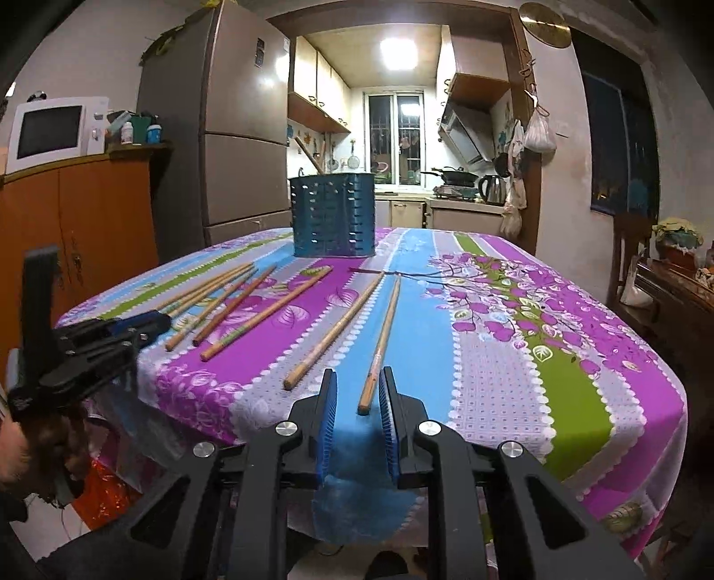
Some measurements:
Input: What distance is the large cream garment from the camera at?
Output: no large cream garment visible
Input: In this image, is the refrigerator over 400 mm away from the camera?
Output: yes
